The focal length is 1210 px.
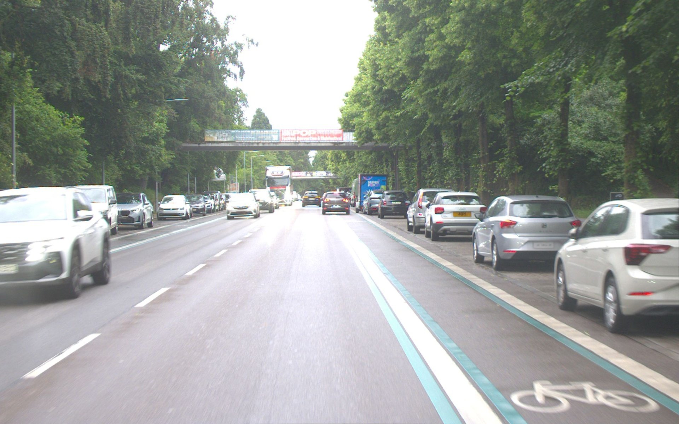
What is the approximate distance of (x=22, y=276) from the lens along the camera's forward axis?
56.8 feet

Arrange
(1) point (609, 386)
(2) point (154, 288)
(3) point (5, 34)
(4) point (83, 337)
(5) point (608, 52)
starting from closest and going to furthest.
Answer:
(1) point (609, 386) → (4) point (83, 337) → (2) point (154, 288) → (5) point (608, 52) → (3) point (5, 34)

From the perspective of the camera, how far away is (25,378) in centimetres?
958

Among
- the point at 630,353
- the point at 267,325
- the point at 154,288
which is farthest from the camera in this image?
the point at 154,288

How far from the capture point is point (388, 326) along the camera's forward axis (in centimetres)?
1353

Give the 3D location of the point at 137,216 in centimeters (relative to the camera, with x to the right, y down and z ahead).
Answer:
(-886, 39, 5381)

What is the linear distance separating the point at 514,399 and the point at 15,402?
141 inches

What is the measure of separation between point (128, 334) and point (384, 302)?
15.0ft

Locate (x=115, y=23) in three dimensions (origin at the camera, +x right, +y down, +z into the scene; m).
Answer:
(-7.43, -6.11, 40.53)

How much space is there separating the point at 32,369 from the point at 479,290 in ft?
30.0

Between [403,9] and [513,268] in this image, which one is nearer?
[513,268]

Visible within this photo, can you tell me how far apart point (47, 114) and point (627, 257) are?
4329 centimetres

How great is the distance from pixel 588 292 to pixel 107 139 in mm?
50706

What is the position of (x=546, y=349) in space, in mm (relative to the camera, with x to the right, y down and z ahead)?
(1988, 1341, 11533)

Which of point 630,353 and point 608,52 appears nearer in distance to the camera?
point 630,353

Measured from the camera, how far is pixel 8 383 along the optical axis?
959 centimetres

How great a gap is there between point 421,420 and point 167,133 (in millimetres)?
68426

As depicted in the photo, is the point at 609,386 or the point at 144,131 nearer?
the point at 609,386

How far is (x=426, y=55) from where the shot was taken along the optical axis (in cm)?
4346

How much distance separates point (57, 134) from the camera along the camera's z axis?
171 feet

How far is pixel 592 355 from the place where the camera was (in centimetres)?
1121

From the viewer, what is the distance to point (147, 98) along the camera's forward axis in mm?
62072

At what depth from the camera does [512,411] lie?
8281mm
